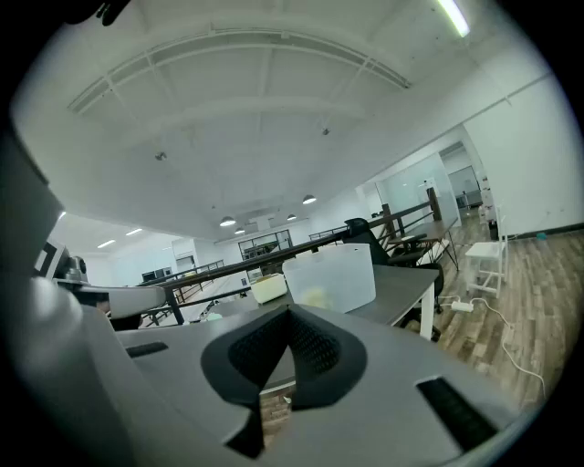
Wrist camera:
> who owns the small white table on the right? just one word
unknown
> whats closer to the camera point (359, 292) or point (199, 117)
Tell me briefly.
Point (359, 292), by the look of it.
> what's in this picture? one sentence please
a fisheye view from a robot's gripper of a bright white room with grey desks, a translucent panel standing on one of them, and a wood-look floor.
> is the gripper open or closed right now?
it looks closed, or nearly so
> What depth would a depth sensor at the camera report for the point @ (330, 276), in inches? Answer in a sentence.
It's roughly 19.0 inches from the lens.
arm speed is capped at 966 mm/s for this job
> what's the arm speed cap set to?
966 mm/s
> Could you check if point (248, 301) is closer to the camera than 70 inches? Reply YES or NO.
YES.
